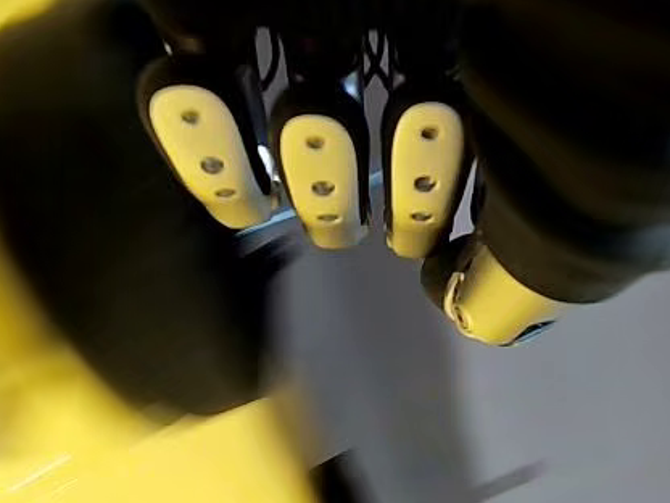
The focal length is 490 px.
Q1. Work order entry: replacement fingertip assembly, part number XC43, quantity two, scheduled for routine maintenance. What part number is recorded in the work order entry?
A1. XC43

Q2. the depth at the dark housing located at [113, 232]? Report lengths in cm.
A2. 14.9 cm.

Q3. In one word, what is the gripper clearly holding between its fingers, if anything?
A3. Nothing

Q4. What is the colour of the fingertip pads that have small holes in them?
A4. Pale yellow

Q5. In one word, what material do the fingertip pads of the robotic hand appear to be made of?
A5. Plastic

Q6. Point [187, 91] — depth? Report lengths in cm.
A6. 8.8 cm.

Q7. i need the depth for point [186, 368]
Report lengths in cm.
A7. 16.9 cm.

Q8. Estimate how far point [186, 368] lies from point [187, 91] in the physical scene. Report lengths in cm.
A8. 10.7 cm.

